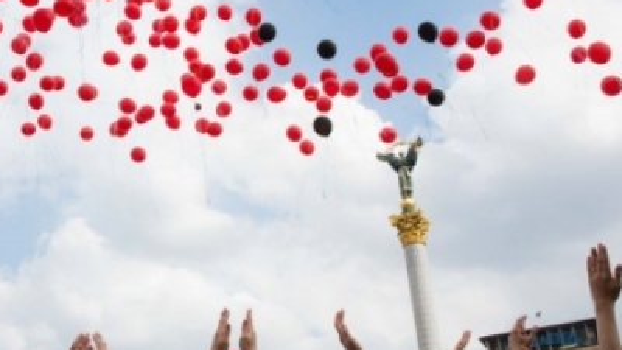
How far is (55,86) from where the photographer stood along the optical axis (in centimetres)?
1068

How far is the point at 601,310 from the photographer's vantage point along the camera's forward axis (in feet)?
15.6

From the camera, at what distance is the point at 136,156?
10810 millimetres

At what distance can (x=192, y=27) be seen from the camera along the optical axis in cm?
1046

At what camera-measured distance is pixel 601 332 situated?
466 centimetres

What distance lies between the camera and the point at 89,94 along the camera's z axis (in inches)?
422

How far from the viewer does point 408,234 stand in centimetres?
3073

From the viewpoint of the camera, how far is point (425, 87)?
1073 centimetres

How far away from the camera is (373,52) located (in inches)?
418
